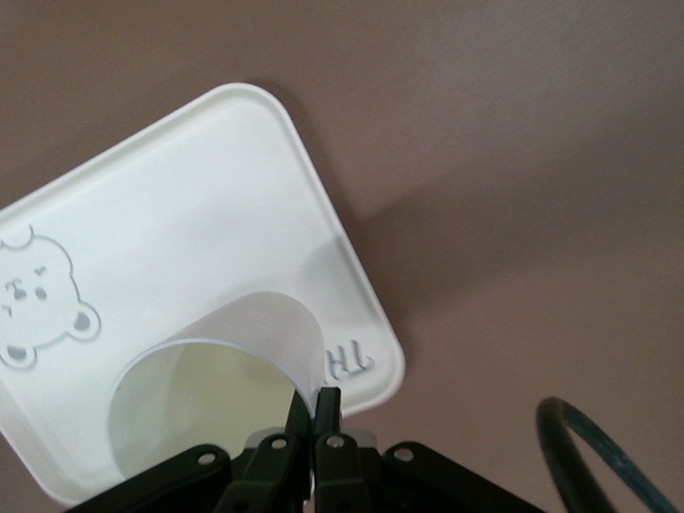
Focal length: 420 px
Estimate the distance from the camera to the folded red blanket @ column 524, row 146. No folded red blanket in view
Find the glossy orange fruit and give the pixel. Not in the image
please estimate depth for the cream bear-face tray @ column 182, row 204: 27cm
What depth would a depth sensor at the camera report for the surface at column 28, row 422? 32cm
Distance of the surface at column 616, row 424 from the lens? 27cm
